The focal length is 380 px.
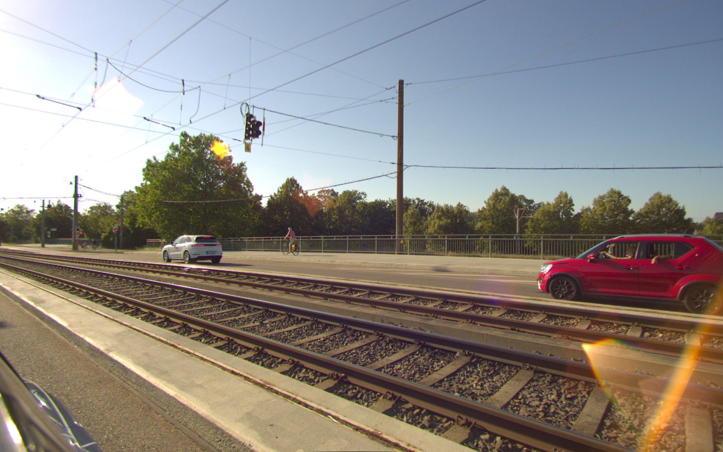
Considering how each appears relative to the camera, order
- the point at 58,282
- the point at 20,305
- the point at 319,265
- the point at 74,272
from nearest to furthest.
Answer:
the point at 20,305 → the point at 58,282 → the point at 74,272 → the point at 319,265

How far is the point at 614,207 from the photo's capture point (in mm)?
63462

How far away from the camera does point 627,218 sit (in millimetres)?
61759

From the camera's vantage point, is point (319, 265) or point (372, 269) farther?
point (319, 265)

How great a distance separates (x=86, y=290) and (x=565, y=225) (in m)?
67.8

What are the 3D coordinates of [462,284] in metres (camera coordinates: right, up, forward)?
(3.33, -1.82, 11.78)

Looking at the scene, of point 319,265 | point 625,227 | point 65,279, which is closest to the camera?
point 65,279

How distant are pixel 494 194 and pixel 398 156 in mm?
44542

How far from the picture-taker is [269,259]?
25255mm

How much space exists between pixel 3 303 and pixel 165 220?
124 feet

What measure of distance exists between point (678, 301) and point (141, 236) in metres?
70.6

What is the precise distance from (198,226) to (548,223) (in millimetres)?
55039

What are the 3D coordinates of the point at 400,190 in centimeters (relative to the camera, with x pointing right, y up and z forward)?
(295, 218, 2459)

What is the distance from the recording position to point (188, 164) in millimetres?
45695

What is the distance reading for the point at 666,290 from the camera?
7.47 meters

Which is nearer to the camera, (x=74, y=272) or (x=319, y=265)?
(x=74, y=272)

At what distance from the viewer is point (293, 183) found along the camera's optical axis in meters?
64.4

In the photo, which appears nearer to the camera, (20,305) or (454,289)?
(20,305)

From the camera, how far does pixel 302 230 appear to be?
62.1 m

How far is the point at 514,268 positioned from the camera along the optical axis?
49.6 feet

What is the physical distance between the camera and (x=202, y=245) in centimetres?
2056

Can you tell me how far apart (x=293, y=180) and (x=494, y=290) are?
187ft

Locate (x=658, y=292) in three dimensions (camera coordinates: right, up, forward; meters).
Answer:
(6.10, -1.33, 7.57)
